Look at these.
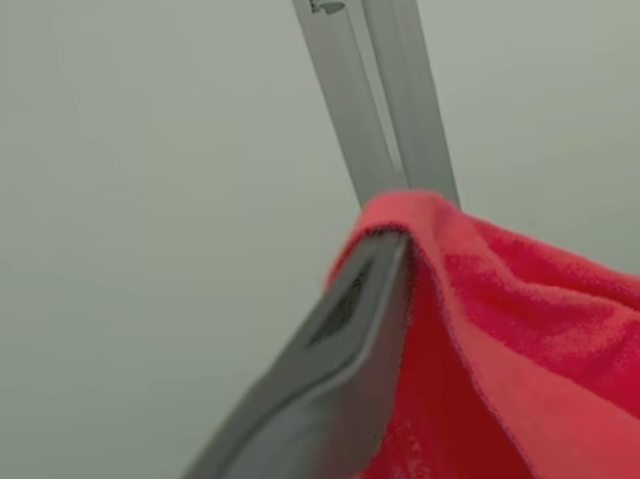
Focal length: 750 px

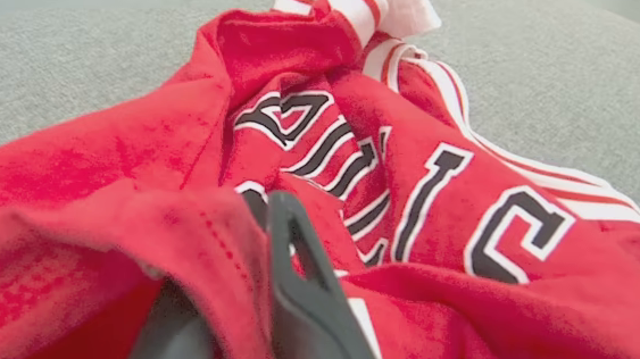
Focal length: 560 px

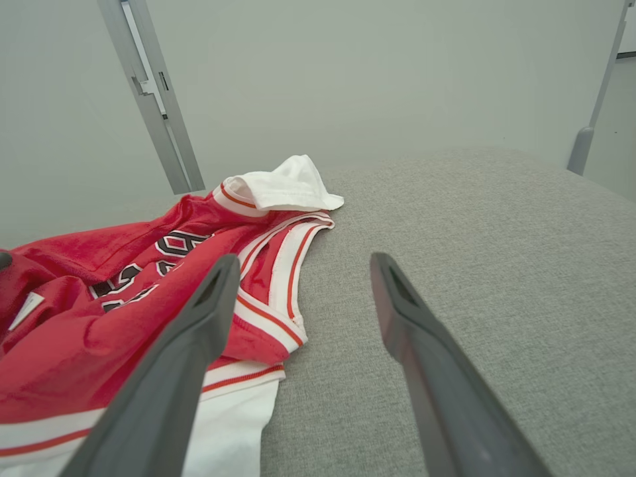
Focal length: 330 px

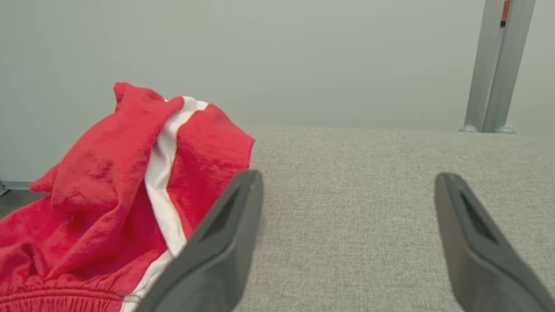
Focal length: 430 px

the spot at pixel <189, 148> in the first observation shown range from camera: 52.8 cm.
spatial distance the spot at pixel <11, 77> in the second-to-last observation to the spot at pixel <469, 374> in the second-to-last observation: 86.8 cm.
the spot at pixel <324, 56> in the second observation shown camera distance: 23.5 cm.
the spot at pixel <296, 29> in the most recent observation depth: 71.6 cm.
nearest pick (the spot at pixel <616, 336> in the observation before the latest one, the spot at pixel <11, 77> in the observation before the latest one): The spot at pixel <616, 336> in the observation before the latest one.
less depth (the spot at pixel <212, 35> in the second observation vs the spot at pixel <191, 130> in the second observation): The spot at pixel <191, 130> in the second observation.
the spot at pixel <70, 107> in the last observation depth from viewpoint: 85.4 cm.
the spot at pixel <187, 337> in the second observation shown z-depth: 7.4 cm.
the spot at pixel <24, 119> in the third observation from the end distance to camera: 22.2 cm.
